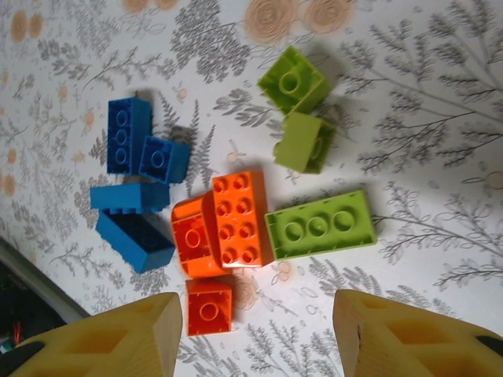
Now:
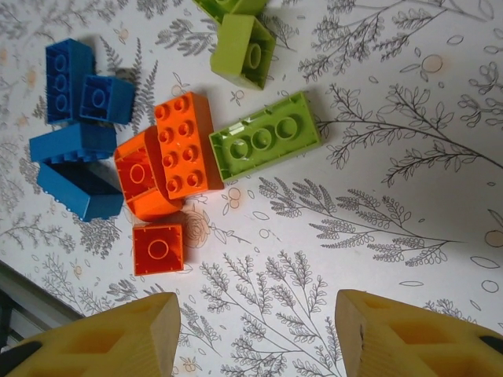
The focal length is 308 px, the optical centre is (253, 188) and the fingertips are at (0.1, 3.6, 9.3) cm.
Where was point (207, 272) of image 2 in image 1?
[253, 334]
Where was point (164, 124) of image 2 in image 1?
[222, 197]
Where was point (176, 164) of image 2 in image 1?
[231, 237]
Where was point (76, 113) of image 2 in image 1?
[135, 169]
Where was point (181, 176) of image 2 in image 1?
[236, 250]
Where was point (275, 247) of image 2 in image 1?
[321, 324]
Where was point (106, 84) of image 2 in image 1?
[166, 148]
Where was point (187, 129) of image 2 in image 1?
[245, 207]
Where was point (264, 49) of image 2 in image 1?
[325, 138]
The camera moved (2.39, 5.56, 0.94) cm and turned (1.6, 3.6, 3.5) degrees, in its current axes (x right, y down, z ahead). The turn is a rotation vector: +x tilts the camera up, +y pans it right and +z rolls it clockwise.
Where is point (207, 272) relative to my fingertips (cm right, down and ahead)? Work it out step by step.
In image 1: (253, 334)
Lens distortion: small
With the camera's turn undone = (253, 334) rotated by (-1.6, -3.6, -3.5) degrees = (243, 345)
Disparity in y = 345 - 272 = 73 px
Pixels from centre = 345 - 188 = 157 px
Depth = (focal length * move down - pixels from centre * move ahead) / disparity = (308 * 5.56 - 157 * 0.94) / 73 = (1712.48 - 147.58) / 73 = 1564.9 / 73 = 21.4 cm
Right of the camera = (x - centre x) * depth / focal length = (207 - 253) * 21.4 / 308 = -3.2 cm
Down from the camera = (y - centre y) * depth / focal length = (272 - 188) * 21.4 / 308 = 5.8 cm
Offset = (right, down, depth) - fingertips = (-3.2, 5.8, 21.4) - (0.1, 3.6, 9.3) = (-3.3, 2.2, 12.1) cm
Between the fingers? no
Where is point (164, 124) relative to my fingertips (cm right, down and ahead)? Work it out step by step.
In image 1: (222, 197)
Lens distortion: small
With the camera's turn undone = (222, 197) rotated by (-1.6, -3.6, -3.5) degrees = (203, 208)
Disparity in y = 208 - 124 = 84 px
Pixels from centre = 208 - 188 = 20 px
Depth = (focal length * move down - pixels from centre * move ahead) / disparity = (308 * 5.56 - 20 * 0.94) / 84 = (1712.48 - 18.8) / 84 = 1693.68 / 84 = 20.2 cm
Right of the camera = (x - centre x) * depth / focal length = (164 - 253) * 20.2 / 308 = -5.8 cm
Down from the camera = (y - centre y) * depth / focal length = (124 - 188) * 20.2 / 308 = -4.2 cm
Offset = (right, down, depth) - fingertips = (-5.8, -4.2, 20.2) - (0.1, 3.6, 9.3) = (-5.9, -7.8, 10.9) cm
Between the fingers? no
